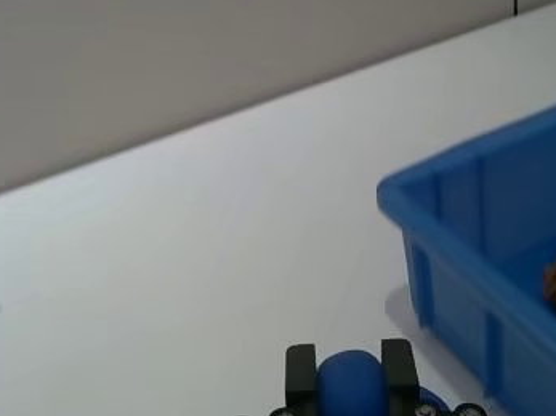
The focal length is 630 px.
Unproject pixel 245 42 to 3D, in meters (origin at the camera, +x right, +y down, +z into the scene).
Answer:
(-0.026, -0.134, 0.502)

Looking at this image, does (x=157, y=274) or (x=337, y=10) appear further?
(x=337, y=10)

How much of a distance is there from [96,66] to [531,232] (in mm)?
323

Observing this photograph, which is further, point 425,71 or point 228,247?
point 425,71

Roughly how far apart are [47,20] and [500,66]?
351 mm

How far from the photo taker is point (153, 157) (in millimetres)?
476

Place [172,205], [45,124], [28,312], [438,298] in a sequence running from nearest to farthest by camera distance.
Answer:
[438,298], [28,312], [172,205], [45,124]

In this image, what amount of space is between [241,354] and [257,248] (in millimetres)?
78

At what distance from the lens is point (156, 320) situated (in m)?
0.33

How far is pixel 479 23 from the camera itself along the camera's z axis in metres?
0.59

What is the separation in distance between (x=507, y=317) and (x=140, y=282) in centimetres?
21.6

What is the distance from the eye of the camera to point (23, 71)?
0.44 metres

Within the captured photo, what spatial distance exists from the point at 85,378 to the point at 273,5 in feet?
1.05

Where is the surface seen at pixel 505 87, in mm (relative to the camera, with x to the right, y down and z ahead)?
(176, -93, 473)

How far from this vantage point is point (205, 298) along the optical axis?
334 millimetres

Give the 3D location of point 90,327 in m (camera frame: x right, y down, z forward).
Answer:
(-0.094, 0.060, 0.331)

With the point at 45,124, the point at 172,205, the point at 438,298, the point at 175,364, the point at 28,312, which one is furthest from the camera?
the point at 45,124

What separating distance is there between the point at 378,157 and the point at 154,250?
0.517 feet

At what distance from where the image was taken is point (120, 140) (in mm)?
498

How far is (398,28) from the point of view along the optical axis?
1.825ft

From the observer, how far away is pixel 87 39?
451 millimetres

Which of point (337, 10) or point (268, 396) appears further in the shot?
point (337, 10)

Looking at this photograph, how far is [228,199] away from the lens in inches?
16.11
